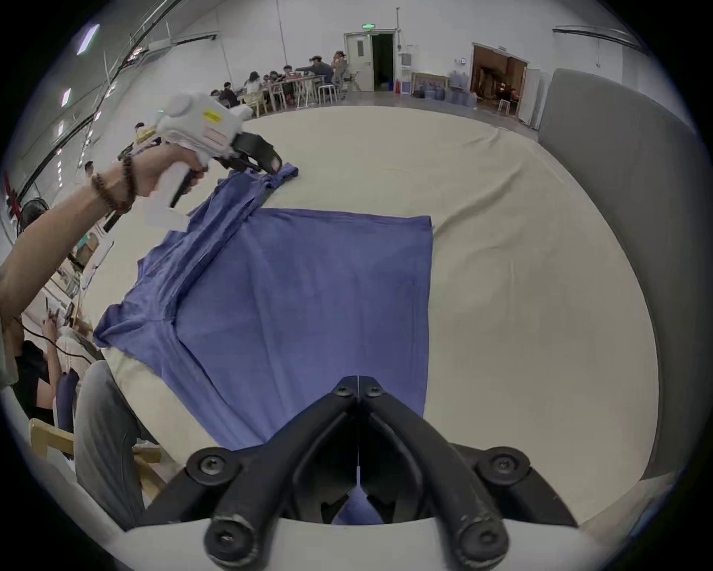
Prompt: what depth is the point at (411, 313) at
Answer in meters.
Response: Roughly 0.225 meters

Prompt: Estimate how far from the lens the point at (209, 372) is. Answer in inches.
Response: Roughly 7.7 inches

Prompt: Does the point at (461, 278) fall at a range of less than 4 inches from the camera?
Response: No

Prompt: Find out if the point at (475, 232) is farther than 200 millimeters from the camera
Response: Yes

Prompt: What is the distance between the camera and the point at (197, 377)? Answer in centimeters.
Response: Roughly 19.4 centimeters

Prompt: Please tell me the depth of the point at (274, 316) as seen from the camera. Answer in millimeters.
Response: Roughly 231 millimeters

